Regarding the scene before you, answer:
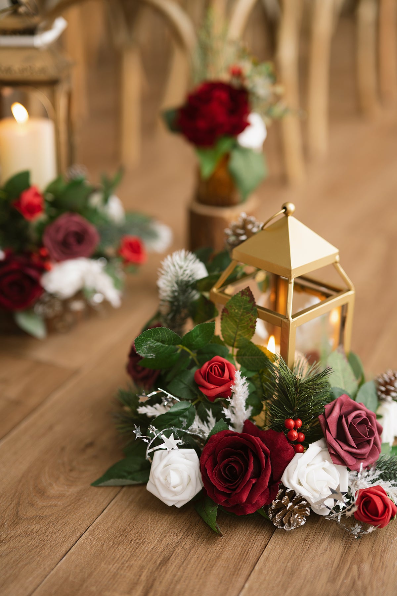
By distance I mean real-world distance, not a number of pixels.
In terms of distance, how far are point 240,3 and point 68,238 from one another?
32.7 inches

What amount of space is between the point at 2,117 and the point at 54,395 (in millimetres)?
805

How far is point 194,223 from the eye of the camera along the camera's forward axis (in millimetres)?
1507

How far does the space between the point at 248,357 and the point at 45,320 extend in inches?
23.6

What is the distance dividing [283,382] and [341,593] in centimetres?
26

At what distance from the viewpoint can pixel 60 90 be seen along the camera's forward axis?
1272mm

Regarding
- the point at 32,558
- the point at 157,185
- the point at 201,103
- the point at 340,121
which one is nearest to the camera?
the point at 32,558

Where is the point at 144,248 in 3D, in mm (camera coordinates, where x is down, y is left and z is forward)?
(-121, 132, 1443)

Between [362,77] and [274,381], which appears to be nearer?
[274,381]

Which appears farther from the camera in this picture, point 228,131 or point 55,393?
point 228,131

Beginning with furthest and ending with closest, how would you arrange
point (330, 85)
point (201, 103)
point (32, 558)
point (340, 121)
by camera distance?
1. point (330, 85)
2. point (340, 121)
3. point (201, 103)
4. point (32, 558)

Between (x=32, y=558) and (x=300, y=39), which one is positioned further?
(x=300, y=39)

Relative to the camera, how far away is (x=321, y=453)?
76 centimetres

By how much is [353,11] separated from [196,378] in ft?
12.5

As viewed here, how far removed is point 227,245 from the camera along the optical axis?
0.98m

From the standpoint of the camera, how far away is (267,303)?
998 millimetres

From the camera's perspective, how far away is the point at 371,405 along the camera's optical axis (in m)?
0.85

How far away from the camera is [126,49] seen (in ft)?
7.06

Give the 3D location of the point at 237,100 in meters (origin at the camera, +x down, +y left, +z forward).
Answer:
(-0.46, -0.09, 1.37)

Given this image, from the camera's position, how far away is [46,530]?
79 cm

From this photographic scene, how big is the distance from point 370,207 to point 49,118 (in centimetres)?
105

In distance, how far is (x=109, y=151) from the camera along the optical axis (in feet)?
7.68

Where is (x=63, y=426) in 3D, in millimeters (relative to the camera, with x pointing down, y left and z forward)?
(219, 230, 1002)
